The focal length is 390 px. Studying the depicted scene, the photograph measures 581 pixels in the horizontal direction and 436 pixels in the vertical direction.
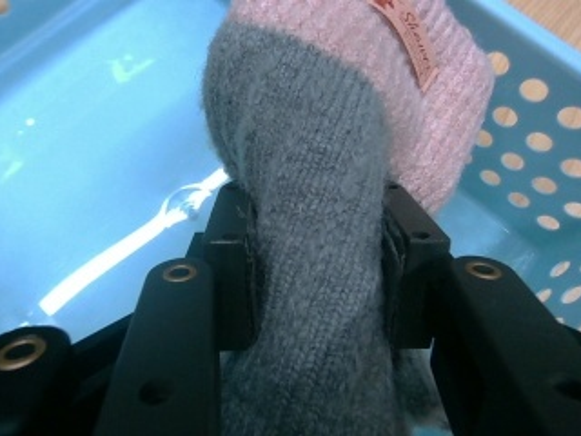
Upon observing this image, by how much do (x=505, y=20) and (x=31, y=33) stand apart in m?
0.221

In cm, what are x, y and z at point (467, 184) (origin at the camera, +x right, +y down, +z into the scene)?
(8.2, -1.6, 18.4)

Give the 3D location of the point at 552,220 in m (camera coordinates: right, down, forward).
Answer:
(0.108, 0.001, 0.163)

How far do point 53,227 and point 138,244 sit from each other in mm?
40

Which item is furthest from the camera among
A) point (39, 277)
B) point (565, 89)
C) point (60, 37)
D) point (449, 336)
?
point (60, 37)

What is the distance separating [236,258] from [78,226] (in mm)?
130

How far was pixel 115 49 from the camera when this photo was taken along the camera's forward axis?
0.208 metres

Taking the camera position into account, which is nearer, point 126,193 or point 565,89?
point 565,89

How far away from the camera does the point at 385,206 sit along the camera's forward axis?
93 mm

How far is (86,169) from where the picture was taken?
185 millimetres

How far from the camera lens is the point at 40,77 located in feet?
0.655

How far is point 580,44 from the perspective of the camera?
232 mm

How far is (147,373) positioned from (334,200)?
0.159ft

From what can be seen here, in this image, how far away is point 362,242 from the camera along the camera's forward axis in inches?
3.28

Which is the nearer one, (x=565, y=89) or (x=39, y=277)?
(x=565, y=89)

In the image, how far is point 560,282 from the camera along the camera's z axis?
0.519ft

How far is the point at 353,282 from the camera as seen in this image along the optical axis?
0.081m

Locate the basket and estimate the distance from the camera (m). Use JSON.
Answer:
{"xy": [35, 137], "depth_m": 0.189}
